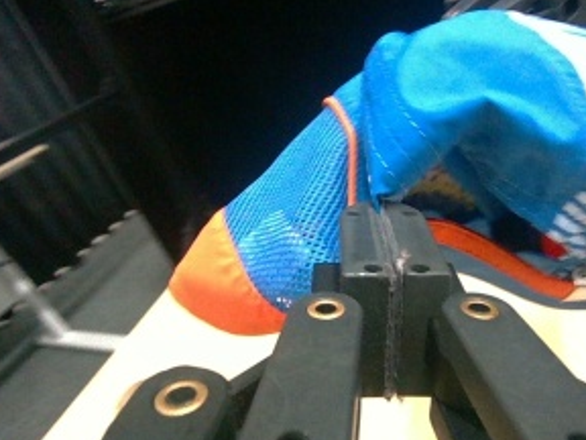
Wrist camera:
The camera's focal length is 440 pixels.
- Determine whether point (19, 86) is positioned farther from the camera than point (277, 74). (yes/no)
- yes
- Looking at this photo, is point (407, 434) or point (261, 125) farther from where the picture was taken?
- That would be point (261, 125).
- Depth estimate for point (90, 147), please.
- 2.51 meters, roughly.
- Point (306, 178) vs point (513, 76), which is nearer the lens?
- Point (513, 76), it seems.
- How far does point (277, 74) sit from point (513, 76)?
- It's about 1.25 meters.
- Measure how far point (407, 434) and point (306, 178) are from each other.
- It's about 0.30 meters.
